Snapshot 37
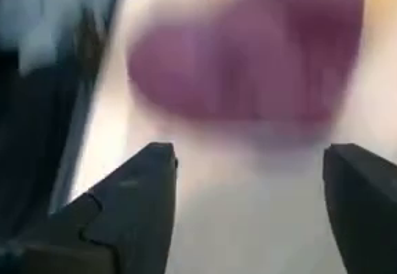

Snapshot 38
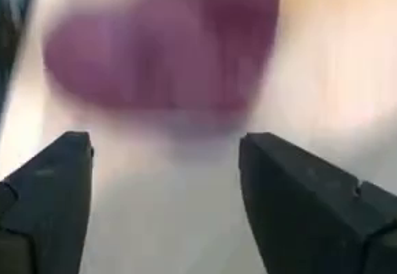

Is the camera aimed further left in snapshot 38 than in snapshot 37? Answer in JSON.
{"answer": "no"}
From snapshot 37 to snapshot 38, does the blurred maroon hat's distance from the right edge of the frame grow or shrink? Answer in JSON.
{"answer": "grow"}
